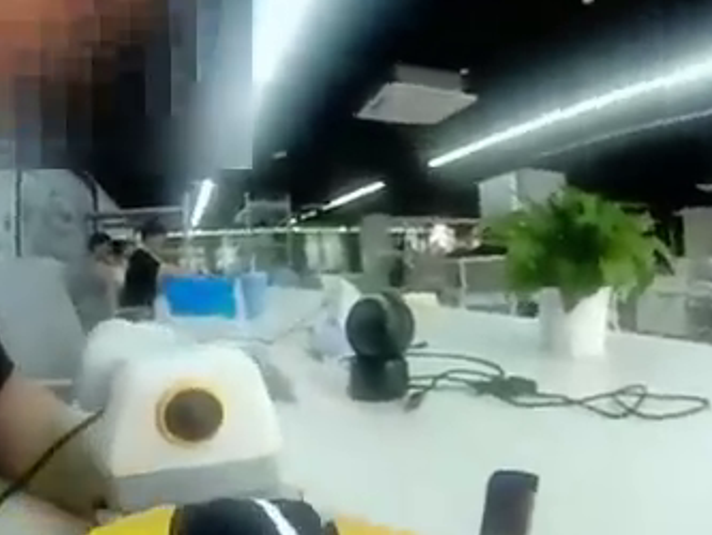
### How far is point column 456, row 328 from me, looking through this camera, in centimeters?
Depth: 116.5 cm.

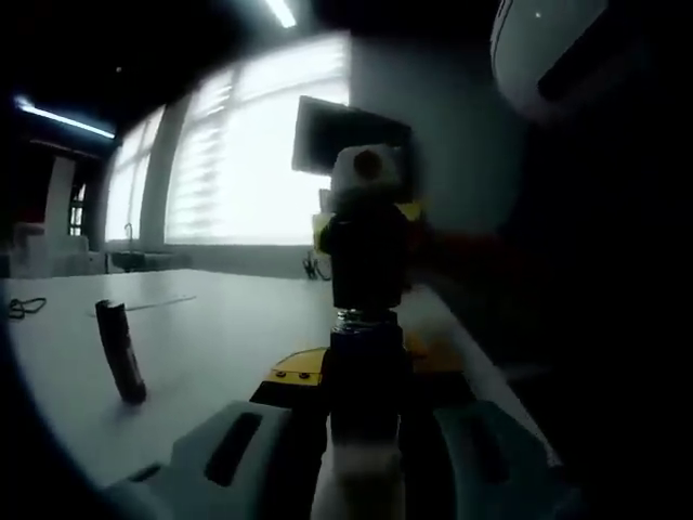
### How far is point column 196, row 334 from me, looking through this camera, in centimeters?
Depth: 27.3 cm.

